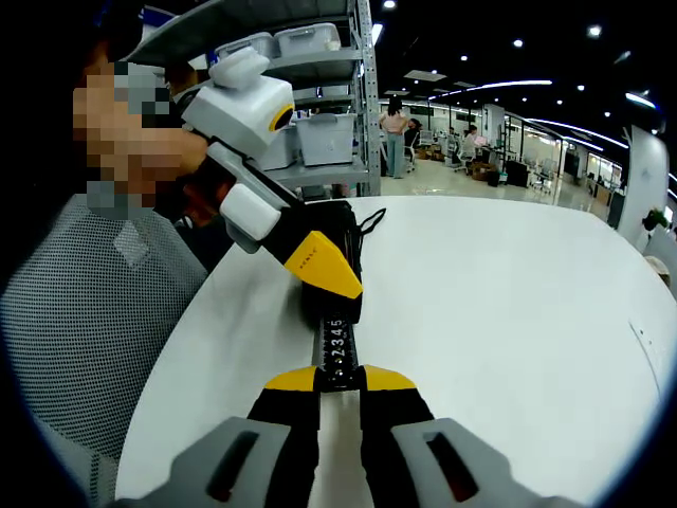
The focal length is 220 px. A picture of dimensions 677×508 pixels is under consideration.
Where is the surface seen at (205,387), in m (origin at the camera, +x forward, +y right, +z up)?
(0.130, -0.106, -0.098)

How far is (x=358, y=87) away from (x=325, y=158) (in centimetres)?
61.7

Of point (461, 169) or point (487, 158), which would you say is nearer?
point (487, 158)

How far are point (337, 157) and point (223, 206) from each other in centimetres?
103.4

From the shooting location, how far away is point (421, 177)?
148.96 inches

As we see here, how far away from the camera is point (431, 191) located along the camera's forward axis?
10.062ft

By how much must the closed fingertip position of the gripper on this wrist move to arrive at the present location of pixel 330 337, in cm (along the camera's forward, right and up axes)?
(1.2, -1.2, 1.4)

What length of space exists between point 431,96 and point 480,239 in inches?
263.14

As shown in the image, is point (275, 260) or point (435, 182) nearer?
point (275, 260)

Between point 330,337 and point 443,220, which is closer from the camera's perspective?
point 330,337

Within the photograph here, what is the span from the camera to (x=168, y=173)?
108 millimetres

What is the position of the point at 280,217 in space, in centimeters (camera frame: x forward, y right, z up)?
(13.2, -3.8, 2.7)

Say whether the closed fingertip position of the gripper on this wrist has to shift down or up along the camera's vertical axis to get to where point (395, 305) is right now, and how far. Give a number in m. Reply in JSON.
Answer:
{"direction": "up", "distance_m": 0.022}

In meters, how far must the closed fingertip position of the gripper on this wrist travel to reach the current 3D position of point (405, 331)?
0.067

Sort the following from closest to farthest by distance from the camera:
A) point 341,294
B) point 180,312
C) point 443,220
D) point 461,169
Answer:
point 341,294 < point 180,312 < point 443,220 < point 461,169

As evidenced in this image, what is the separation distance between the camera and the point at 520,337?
0.471 feet

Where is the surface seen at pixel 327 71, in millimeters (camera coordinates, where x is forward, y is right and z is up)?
(822, -75, 960)

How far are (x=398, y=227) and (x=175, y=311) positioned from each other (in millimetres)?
336

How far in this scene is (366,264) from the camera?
25.7 cm

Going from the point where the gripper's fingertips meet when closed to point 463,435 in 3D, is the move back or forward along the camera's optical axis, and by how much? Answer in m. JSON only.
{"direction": "back", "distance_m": 0.081}

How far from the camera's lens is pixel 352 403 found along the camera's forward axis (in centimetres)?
12.4

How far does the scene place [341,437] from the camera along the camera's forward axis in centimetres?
10.4

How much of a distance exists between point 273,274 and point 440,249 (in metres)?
0.213

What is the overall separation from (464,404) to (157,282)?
0.322 metres

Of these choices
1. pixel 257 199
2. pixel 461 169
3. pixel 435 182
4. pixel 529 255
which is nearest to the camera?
pixel 257 199

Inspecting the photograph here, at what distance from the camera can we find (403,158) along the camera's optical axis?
11.883 feet

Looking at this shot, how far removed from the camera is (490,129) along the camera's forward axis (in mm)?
4197
